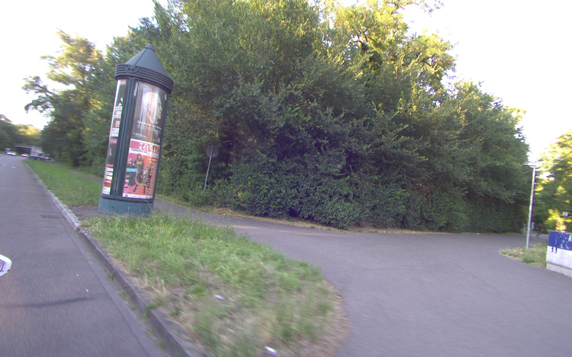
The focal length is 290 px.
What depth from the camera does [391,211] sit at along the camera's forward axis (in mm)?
14534

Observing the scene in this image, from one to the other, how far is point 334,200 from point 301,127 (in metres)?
3.22

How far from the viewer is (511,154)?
22716 millimetres

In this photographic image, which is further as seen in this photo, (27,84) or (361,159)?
(27,84)

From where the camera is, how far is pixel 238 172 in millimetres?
13305

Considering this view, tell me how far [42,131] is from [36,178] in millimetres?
32776

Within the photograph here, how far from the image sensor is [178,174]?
1713cm

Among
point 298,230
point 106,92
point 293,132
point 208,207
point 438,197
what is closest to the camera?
point 298,230

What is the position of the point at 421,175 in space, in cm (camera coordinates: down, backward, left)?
(-57, -1622, -743)

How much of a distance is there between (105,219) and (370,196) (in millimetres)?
10465

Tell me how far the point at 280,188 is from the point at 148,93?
6.06m

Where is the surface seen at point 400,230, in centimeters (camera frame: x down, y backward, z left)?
(253, -1746, -671)

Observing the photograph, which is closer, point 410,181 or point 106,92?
point 410,181

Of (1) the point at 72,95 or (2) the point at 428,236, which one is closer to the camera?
(2) the point at 428,236

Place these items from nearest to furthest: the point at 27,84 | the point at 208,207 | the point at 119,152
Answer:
the point at 119,152 → the point at 208,207 → the point at 27,84

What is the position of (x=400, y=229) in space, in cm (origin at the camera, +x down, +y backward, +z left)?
(250, -1765, -680)

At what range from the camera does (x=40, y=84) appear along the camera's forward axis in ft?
146

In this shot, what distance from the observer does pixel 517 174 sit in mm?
22223

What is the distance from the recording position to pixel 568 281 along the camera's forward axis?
28.3ft

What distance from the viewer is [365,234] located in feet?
40.5

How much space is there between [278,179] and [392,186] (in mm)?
5982

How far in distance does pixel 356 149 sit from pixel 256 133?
4334 millimetres

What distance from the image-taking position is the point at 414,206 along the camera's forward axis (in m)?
17.4
